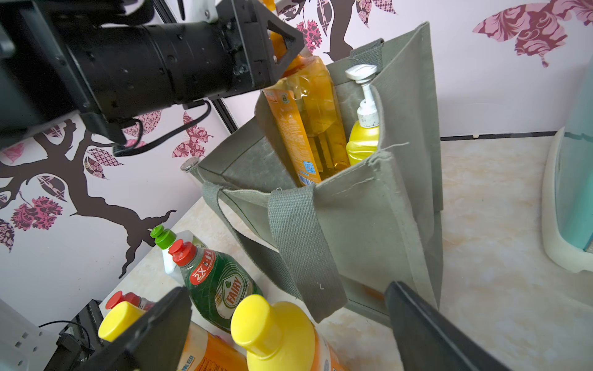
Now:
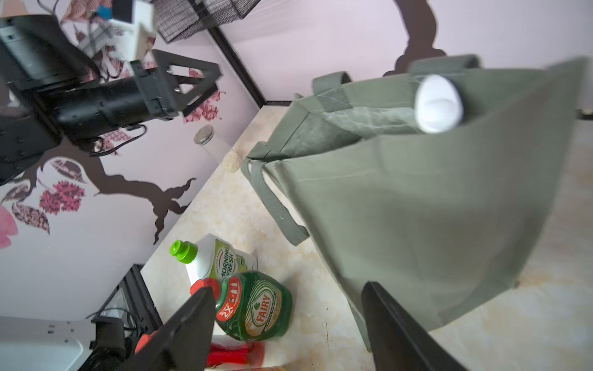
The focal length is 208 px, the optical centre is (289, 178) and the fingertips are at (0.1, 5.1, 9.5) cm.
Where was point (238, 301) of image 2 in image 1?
[211, 267]
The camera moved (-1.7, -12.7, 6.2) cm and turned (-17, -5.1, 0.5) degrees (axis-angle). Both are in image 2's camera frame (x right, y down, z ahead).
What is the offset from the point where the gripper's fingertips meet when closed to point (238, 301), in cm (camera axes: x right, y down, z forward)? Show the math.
Same point in image 1: (211, 267)
Lens distortion: small
Corrected for the turn = (211, 267) rotated by (17, 5.1, -0.5) degrees = (237, 200)
Parallax in y = 200 − 301 = -101 px
Pixels from centre = 200 − 178 = 22 px
Depth = (focal length × move down − pixels from centre × move ahead) ÷ parallax = (208 × (-12.7) − 22 × 6.2) ÷ (-101) = (-2641.6 − 136.4) ÷ (-101) = -2778 ÷ (-101) = 27.5 cm
Right of the camera ≈ -6.7 cm
Down from the camera ≈ 15.2 cm
Offset = (right, down, depth) − fingertips = (-6.7, 15.2, 27.5) − (0.1, 5.1, 9.5) = (-6.8, 10.1, 18.0) cm
Would closing now pinch that exact spot? no
